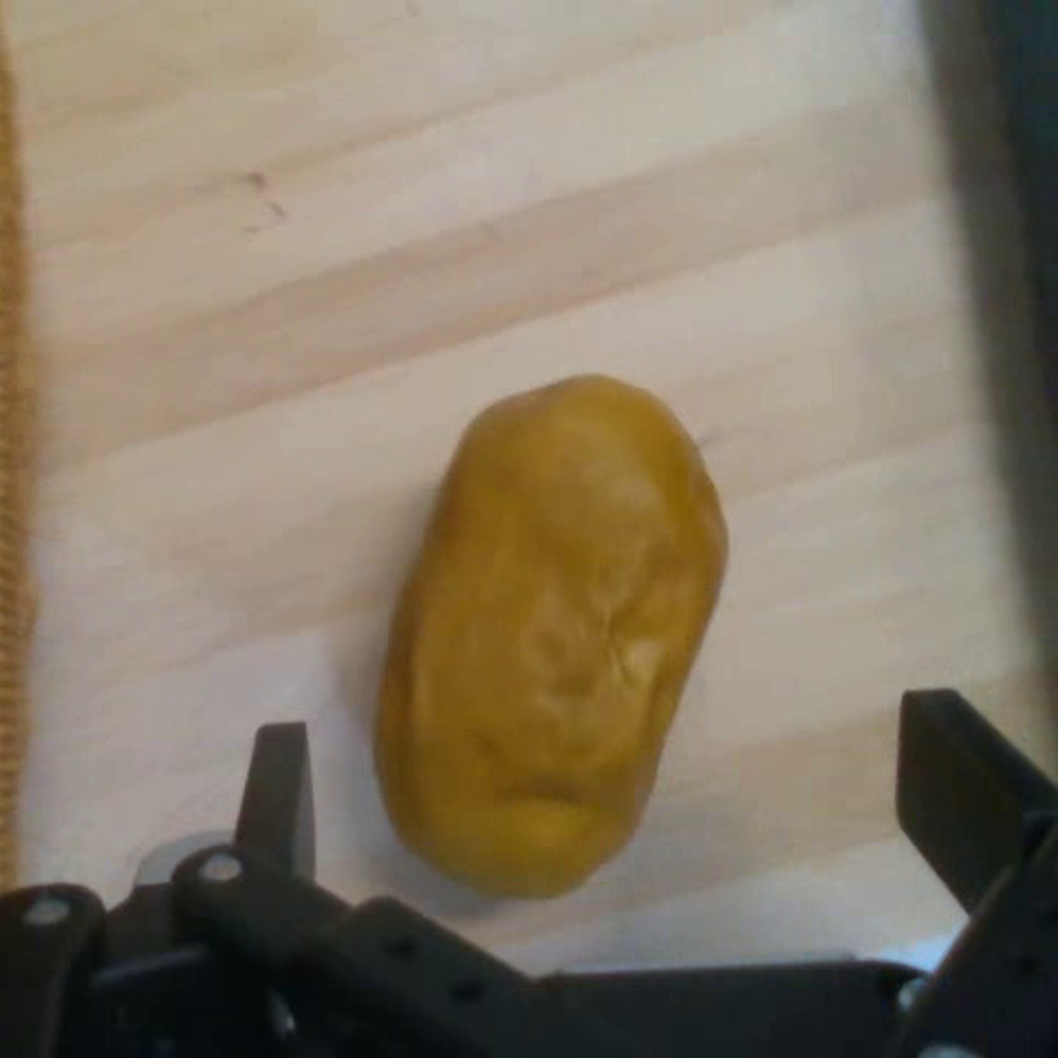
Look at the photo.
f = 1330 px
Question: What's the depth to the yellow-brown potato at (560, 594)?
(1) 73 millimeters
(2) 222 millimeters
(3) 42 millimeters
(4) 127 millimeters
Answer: 2

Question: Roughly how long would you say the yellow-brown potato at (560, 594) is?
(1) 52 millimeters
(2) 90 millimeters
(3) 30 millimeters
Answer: 2

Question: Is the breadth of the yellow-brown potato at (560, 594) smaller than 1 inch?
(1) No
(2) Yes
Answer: 1

